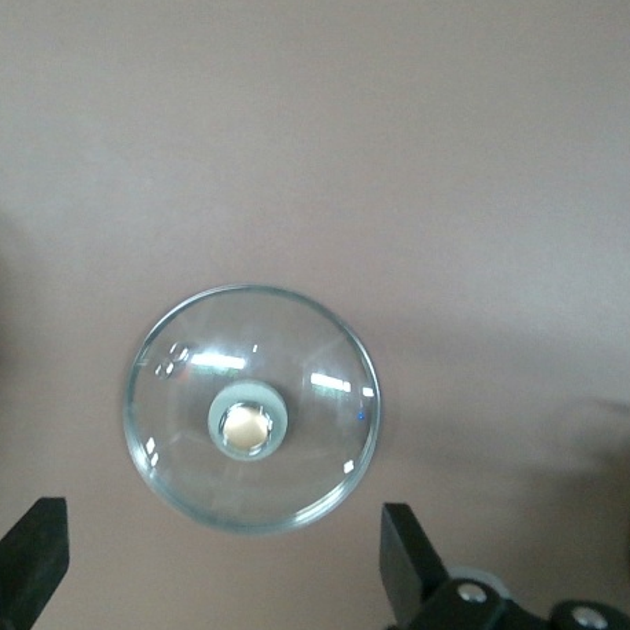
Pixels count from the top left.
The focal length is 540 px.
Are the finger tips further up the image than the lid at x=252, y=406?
no
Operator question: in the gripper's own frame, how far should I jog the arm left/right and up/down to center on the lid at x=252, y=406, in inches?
0.2 right; 1.2 down
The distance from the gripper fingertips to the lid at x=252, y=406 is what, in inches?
12.0
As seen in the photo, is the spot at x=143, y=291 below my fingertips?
no
